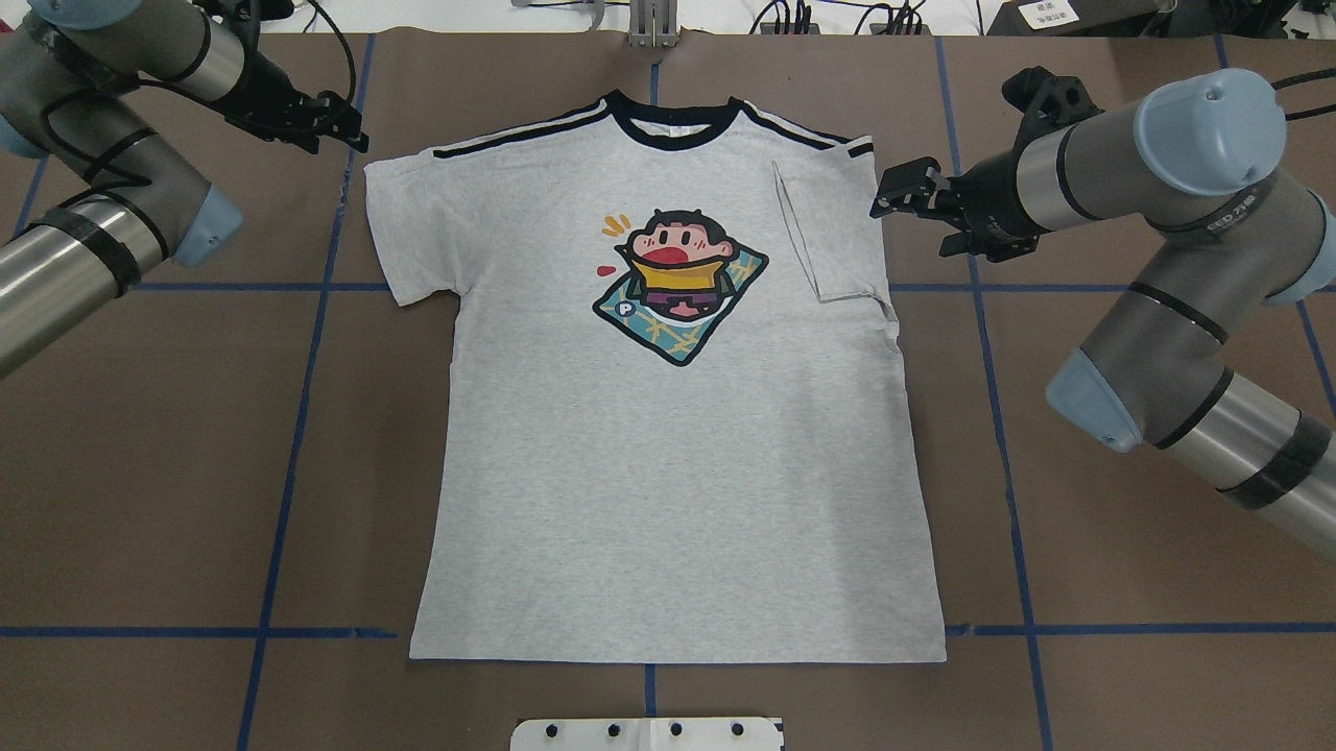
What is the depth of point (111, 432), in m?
0.825
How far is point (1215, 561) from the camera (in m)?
0.792
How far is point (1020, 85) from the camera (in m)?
0.601
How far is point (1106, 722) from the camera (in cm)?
73.3
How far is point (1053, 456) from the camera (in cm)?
82.7
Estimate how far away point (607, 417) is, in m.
0.836
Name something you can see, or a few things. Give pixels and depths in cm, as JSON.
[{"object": "white mounting plate", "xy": [713, 733], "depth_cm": 71.1}]
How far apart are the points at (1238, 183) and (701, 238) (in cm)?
56.7
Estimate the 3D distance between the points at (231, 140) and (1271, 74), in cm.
143.9
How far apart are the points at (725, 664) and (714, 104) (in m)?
0.709
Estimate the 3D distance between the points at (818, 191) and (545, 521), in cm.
53.6
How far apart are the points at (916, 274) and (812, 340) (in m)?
0.164
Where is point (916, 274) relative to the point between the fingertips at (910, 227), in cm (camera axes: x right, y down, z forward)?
6.1, 2.6, 16.1
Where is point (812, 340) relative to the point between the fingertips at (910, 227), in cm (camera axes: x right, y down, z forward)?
-7.6, 10.9, 12.7
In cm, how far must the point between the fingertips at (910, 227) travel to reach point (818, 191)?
22.2
